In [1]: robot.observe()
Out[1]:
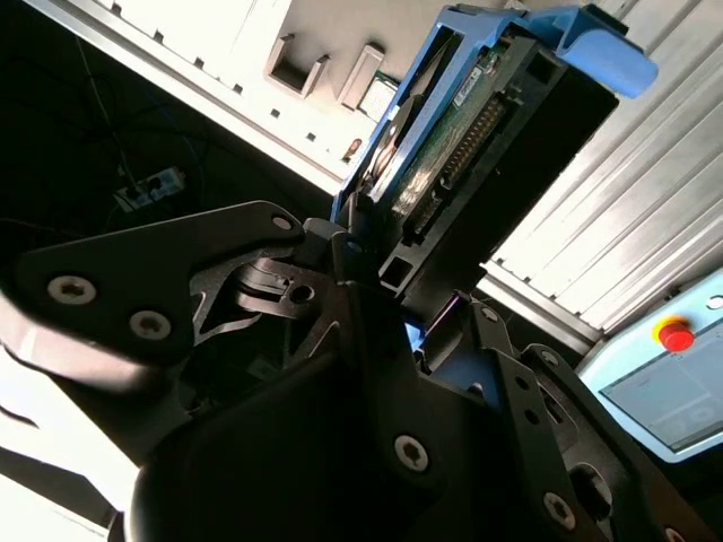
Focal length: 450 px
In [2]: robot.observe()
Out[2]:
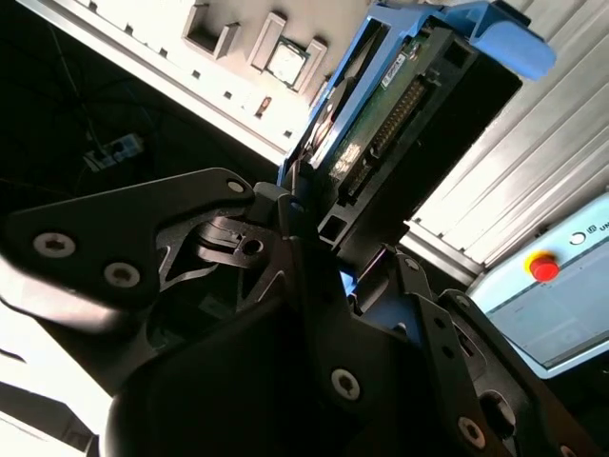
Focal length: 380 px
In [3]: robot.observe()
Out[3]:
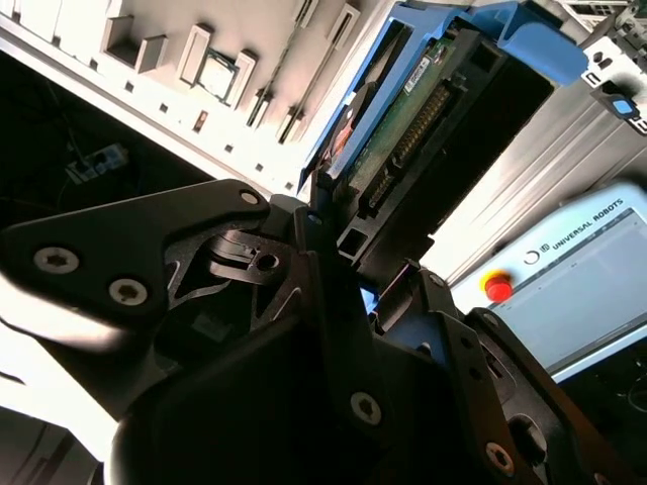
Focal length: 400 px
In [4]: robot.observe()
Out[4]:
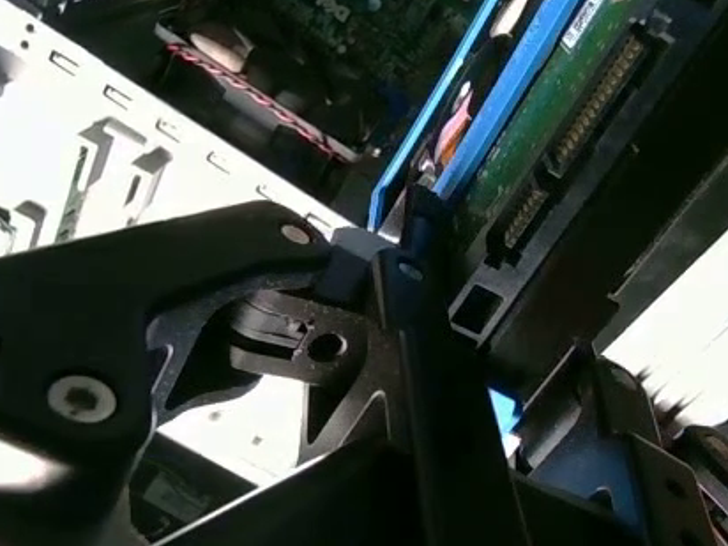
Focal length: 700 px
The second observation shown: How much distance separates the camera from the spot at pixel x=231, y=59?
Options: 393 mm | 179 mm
393 mm
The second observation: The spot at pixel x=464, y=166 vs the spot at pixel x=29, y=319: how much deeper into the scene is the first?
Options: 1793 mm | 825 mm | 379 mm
379 mm
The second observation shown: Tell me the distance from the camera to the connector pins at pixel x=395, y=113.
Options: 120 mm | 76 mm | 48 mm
120 mm
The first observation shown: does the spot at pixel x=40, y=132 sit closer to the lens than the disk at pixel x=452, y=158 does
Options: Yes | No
No
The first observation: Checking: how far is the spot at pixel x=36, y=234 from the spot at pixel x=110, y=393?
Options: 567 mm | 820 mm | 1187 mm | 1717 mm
1717 mm
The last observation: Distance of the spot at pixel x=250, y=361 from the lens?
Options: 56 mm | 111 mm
111 mm
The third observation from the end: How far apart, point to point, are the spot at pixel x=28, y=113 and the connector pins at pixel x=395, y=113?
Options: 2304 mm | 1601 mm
1601 mm
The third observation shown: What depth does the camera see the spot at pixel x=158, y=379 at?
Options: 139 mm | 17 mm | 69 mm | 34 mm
69 mm
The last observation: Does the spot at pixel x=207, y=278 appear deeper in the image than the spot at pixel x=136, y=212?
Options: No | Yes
No
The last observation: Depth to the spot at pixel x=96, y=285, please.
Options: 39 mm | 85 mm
85 mm
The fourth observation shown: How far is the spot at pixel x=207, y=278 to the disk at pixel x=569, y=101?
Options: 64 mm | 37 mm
64 mm
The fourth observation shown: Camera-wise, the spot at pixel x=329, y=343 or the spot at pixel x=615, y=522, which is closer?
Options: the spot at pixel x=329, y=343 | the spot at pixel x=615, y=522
the spot at pixel x=615, y=522
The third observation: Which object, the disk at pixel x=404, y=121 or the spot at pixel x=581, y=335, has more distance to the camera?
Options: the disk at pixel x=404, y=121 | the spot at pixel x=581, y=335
the spot at pixel x=581, y=335
